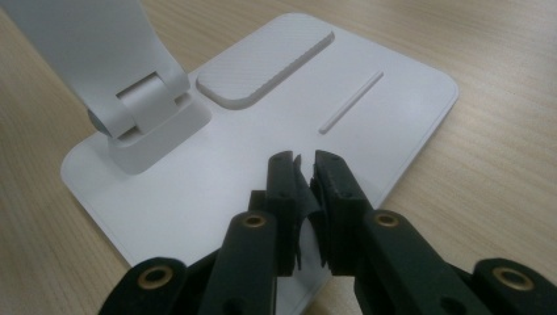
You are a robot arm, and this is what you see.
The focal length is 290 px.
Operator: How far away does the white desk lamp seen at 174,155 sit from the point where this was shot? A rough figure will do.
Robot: 13 cm
